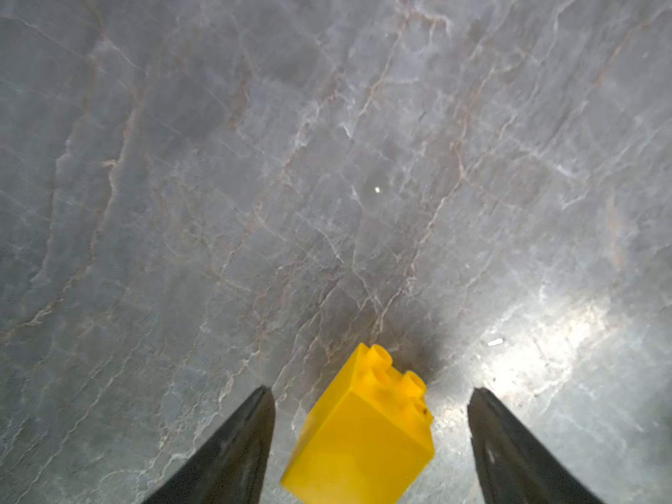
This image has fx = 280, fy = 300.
Q1. Which side of the fingers is the yellow brick at x=365, y=441 on, and how far over? (in cm)
A1. Something like 0.2cm left.

